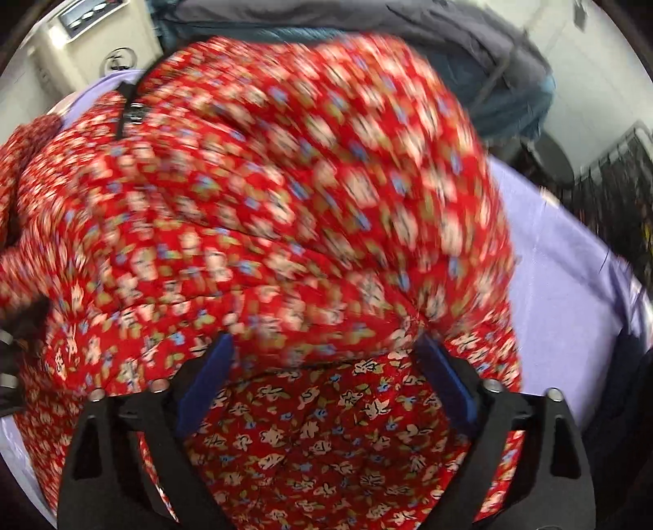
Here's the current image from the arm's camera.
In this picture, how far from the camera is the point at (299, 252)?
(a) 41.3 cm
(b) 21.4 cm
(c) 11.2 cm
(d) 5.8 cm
c
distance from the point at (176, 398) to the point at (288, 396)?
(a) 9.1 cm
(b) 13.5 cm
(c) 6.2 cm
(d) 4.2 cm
c
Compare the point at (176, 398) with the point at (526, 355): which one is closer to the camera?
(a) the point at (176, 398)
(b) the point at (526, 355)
a
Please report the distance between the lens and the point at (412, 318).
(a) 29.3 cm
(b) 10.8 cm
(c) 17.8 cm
b
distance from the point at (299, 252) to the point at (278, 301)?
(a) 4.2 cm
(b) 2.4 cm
b
